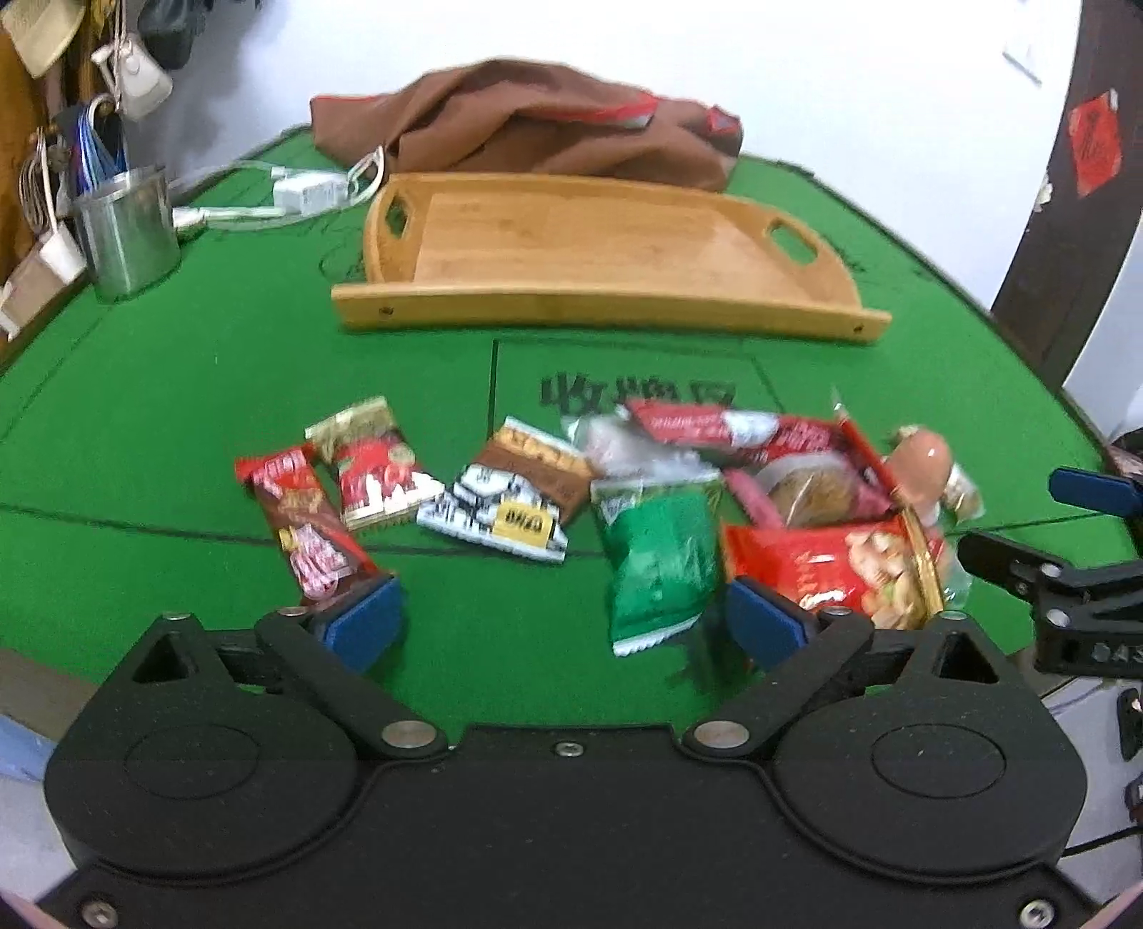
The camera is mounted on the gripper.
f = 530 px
Report the longest visible dimension of the green packet at (661,543). In centimeters, please. Digits only.

5.2

Which one is less deep in the scene, the bamboo tray at (458,249) or the green packet at (661,543)?

green packet

